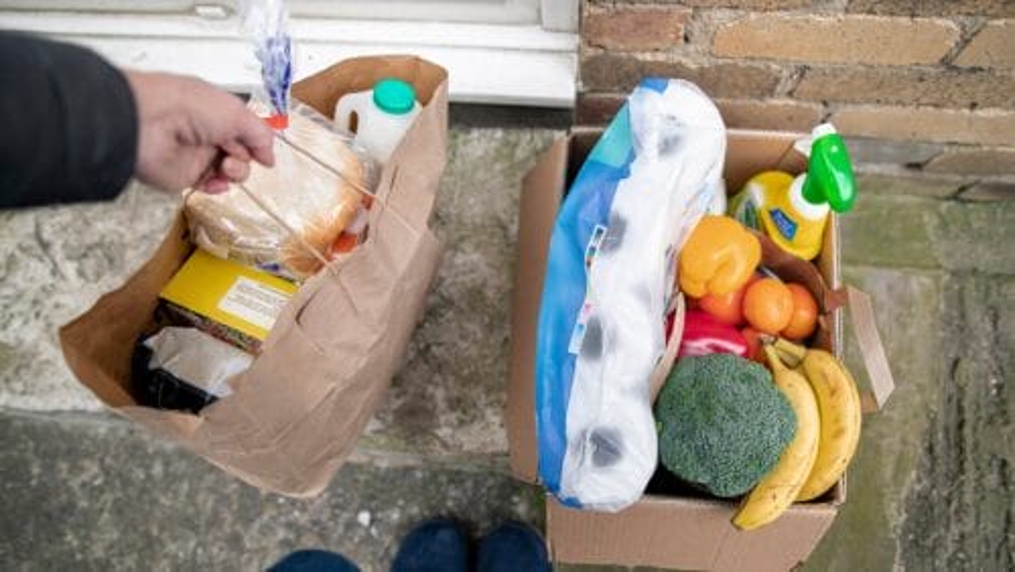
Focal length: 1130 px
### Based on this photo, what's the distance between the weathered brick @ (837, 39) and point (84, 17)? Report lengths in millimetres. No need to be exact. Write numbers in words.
Eight hundred twenty-four millimetres

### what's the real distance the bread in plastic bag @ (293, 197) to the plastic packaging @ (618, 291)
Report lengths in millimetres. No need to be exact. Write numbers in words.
Two hundred ninety-seven millimetres

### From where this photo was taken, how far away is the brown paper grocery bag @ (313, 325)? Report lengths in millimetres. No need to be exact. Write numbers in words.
Nine hundred twelve millimetres

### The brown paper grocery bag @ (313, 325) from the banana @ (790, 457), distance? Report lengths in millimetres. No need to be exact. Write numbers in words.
Four hundred twenty-two millimetres

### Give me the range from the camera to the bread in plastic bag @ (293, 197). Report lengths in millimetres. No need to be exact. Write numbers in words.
Nine hundred ninety-six millimetres

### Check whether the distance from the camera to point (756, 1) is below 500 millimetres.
No

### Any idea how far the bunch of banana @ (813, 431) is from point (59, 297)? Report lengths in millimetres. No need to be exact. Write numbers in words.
Eight hundred forty-one millimetres

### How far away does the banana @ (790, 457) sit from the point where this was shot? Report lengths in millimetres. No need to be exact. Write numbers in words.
Nine hundred seventy-four millimetres

